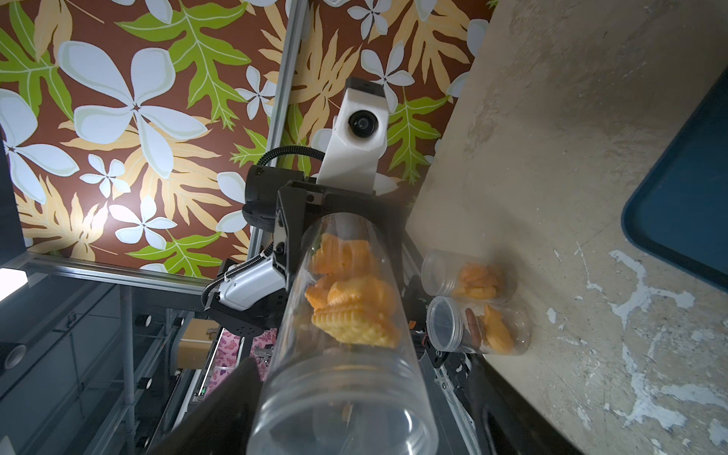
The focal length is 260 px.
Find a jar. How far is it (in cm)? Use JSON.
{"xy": [471, 326], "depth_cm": 33.7}
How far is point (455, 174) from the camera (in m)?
0.58
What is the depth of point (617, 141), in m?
0.29
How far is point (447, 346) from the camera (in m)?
0.32
